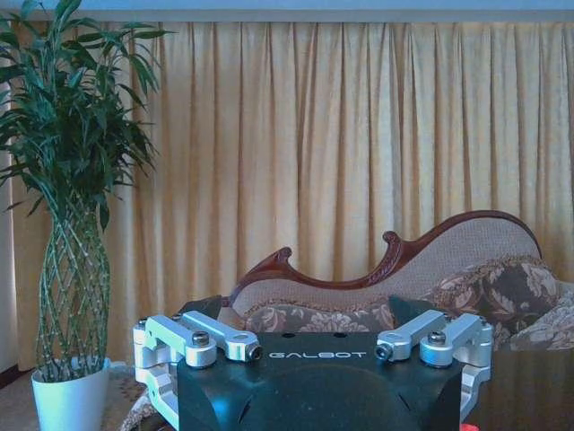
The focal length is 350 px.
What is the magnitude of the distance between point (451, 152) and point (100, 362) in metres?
2.467

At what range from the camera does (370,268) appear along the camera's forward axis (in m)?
2.351

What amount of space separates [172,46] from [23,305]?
1996 mm

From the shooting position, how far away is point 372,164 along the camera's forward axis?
237.7cm

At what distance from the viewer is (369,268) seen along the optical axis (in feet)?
7.708

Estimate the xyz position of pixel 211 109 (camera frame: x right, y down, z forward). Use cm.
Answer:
(-51.3, -74.0, 235.4)

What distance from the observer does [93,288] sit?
1.684 meters

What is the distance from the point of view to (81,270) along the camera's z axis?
1678mm

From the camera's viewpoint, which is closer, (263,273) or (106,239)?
(263,273)

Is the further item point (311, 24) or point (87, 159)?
point (311, 24)

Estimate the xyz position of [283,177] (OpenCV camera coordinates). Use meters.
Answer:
(-0.029, -0.285, 2.365)

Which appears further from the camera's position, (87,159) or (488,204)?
(488,204)

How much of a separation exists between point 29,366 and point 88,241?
1.323 meters

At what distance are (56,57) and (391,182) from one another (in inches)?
77.59

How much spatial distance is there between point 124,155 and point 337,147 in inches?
54.43

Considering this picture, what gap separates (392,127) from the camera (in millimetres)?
2360

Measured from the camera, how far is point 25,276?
2344 mm

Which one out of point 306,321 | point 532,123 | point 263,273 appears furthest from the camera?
point 532,123

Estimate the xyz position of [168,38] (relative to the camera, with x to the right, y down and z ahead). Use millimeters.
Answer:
(-783, -1187, 2293)

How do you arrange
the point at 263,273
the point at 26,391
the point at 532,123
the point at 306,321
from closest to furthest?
the point at 306,321 < the point at 263,273 < the point at 26,391 < the point at 532,123

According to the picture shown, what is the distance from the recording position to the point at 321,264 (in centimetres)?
239.1

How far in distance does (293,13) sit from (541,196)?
6.879 ft

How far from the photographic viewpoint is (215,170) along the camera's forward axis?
2364mm
